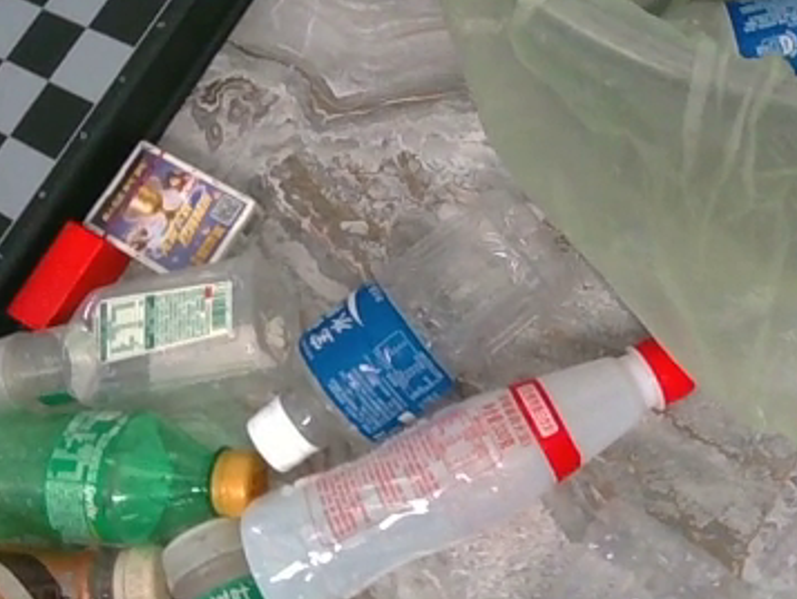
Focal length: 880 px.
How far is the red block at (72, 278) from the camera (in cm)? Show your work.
Real size ≈ 5.8 cm
Edges: (36, 329), (101, 238)
Size in the image = √((101 - 36)² + (329 - 238)²) = 112 px
Depth = focal length · real size / size in the image = 880 · 5.8 / 112 = 45.6 cm
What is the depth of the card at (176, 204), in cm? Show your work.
Real size ≈ 6.1 cm
Edges: (138, 263), (200, 170)
Size in the image = √((200 - 138)² + (263 - 170)²) = 112 px
Depth = focal length · real size / size in the image = 880 · 6.1 / 112 = 47.9 cm
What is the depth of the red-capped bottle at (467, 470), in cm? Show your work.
Real size ≈ 5.2 cm
Edges: (439, 412), (495, 526)
Size in the image = √((495 - 439)² + (526 - 412)²) = 127 px
Depth = focal length · real size / size in the image = 880 · 5.2 / 127 = 36.0 cm
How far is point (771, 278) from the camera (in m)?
0.166
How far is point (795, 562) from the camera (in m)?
0.363
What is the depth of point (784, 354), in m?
0.180
